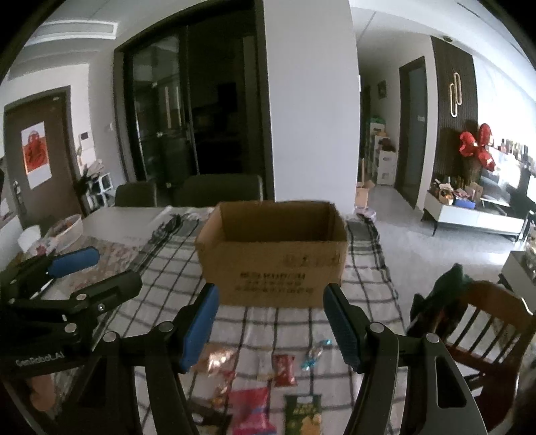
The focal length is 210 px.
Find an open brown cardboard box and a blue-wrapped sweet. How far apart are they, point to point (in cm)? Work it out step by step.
Open brown cardboard box: pixel (271, 258), depth ~ 29.4 cm
Blue-wrapped sweet: pixel (313, 355), depth ~ 27.0 cm
Difference in the image plane ~ 16.4 cm
Depth difference = 29.4 - 27.0 = 2.4 cm
Distance = sqrt(difference in the image plane**2 + depth difference**2) = sqrt(16.4**2 + 2.4**2) = 16.6 cm
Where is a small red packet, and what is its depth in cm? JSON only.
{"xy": [284, 368], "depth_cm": 24.3}
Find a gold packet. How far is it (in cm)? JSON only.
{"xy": [218, 360], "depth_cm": 24.5}
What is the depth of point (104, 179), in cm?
163.3
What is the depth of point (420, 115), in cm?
190.8
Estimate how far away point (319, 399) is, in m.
0.202
